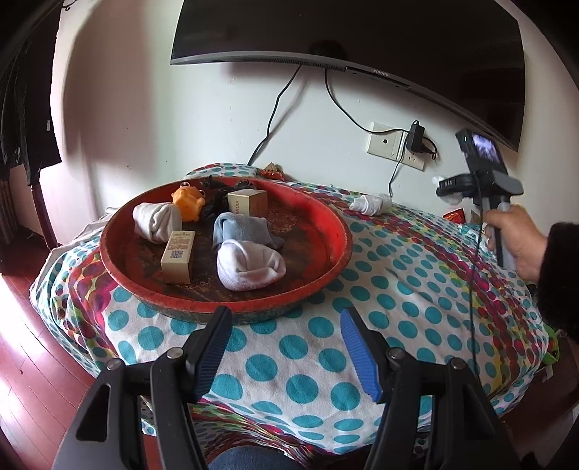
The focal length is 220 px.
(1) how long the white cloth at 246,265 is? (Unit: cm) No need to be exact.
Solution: 6 cm.
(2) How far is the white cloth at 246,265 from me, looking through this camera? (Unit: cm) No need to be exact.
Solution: 19 cm.
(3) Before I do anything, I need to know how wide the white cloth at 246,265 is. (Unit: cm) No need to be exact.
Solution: 5 cm.
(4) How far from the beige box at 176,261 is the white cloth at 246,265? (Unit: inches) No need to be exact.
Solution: 3 in.
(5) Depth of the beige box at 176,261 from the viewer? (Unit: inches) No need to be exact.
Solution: 8 in.
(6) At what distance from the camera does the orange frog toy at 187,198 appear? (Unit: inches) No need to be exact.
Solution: 12 in.
